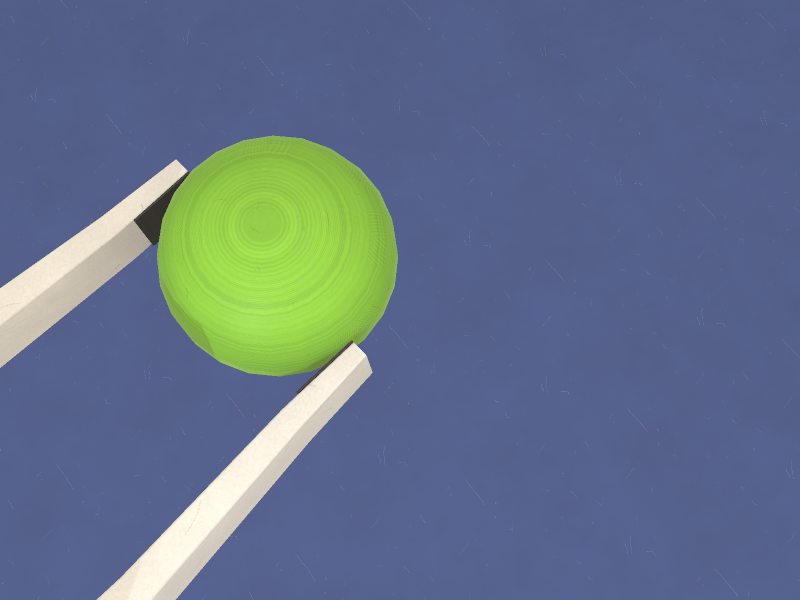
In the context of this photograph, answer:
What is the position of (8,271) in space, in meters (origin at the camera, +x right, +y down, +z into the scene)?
(-0.362, -0.026, 1.328)

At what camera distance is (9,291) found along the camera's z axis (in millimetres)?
380

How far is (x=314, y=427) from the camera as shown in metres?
0.382

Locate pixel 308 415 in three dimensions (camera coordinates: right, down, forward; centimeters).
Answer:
(-2.3, 3.0, 36.9)

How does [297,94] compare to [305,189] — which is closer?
[305,189]

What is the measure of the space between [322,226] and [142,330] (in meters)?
0.970

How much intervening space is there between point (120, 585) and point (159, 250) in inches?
3.39

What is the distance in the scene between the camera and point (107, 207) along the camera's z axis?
135.5 cm

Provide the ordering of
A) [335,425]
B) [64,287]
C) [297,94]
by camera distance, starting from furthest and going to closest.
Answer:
[297,94] → [335,425] → [64,287]

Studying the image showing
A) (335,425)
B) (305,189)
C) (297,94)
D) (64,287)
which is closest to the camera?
(305,189)

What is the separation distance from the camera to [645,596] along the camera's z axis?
120.7cm

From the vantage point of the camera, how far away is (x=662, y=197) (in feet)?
4.462

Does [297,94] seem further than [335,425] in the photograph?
Yes

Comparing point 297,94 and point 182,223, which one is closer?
point 182,223

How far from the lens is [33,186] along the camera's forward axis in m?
1.364

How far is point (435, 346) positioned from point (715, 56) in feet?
1.372

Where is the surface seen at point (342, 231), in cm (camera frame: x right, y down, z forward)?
(-1.4, -1.7, 36.2)

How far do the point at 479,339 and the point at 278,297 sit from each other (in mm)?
950

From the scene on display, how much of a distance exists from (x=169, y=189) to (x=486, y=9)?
1.103 m

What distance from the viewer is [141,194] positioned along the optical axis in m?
0.386

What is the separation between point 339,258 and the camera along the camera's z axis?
1.183 ft

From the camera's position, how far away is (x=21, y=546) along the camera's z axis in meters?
1.224

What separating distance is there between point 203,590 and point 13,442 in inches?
8.56
